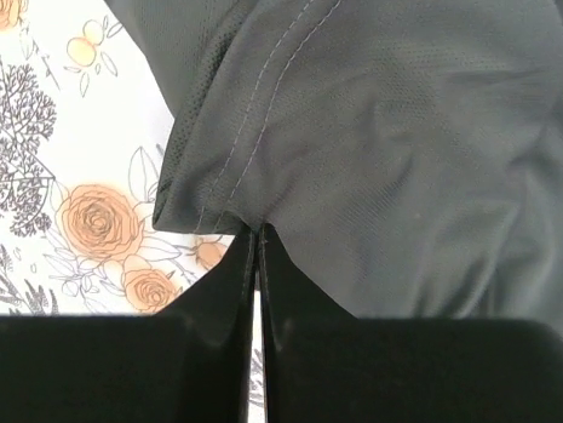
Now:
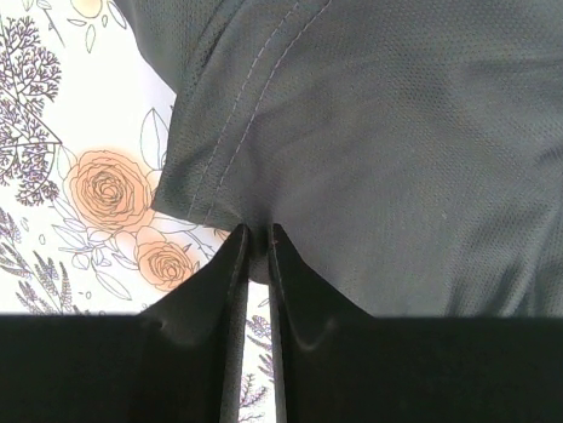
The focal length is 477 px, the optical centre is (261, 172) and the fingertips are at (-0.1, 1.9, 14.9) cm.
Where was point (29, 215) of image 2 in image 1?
[22, 245]
